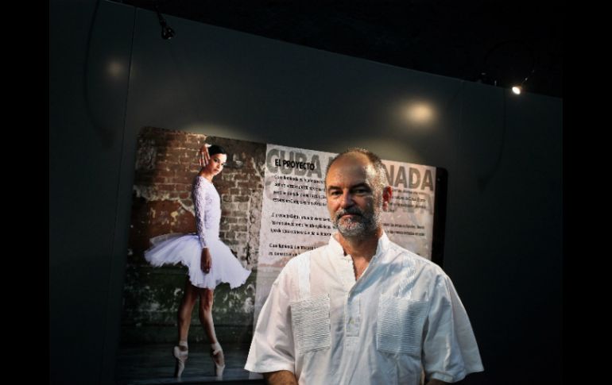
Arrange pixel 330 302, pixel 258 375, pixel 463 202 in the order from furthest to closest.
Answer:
pixel 463 202 > pixel 258 375 > pixel 330 302

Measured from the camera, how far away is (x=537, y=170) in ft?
11.6

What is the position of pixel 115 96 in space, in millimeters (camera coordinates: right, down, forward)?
(-937, -473, 2518)

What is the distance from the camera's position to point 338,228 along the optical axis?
7.41ft

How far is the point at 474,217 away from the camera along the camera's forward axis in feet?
10.8

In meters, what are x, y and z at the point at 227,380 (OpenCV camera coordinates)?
(-0.40, 0.95, 2.59)

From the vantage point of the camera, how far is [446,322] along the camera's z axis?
216 cm

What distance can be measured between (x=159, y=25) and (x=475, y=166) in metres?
2.11

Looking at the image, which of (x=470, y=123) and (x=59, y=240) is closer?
(x=59, y=240)

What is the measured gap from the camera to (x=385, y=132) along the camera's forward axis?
3.10 meters

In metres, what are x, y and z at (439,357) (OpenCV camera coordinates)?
(0.55, 0.68, 2.12)

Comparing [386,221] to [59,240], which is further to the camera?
[386,221]

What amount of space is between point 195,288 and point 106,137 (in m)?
0.86

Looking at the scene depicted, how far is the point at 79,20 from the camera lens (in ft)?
8.14

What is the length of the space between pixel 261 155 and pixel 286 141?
0.18 meters

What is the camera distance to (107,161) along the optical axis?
247 centimetres

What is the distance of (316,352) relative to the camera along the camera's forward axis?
7.11 ft

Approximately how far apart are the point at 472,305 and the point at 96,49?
2622 millimetres

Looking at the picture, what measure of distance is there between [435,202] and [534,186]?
844 millimetres

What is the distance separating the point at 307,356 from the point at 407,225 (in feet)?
3.83

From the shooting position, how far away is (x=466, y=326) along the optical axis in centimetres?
224

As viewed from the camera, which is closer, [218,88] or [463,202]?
[218,88]

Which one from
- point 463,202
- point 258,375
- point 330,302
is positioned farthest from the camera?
point 463,202
